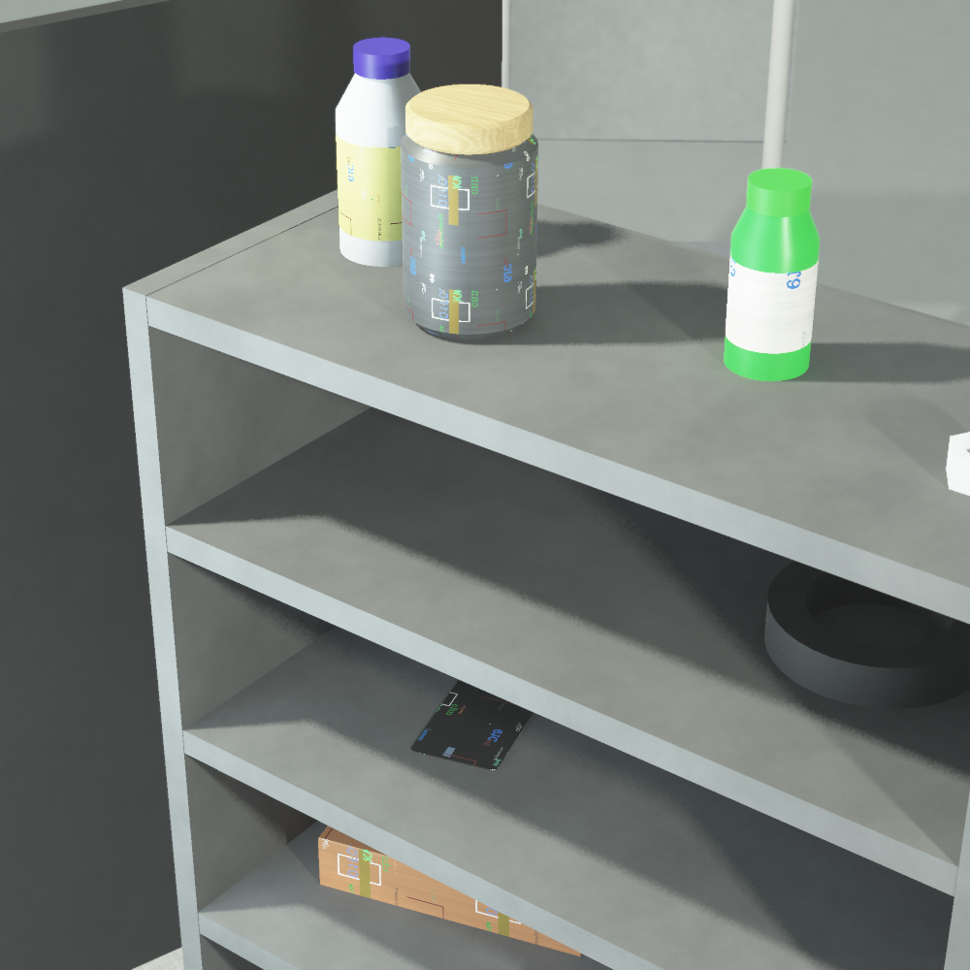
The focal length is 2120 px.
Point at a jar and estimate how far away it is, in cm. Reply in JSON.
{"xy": [469, 210], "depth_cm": 103.3}
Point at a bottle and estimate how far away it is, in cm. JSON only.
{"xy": [373, 151], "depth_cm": 112.1}
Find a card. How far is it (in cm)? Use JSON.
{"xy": [472, 727], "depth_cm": 126.0}
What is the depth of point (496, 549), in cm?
116.8
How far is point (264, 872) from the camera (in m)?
1.362
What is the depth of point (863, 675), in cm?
103.1
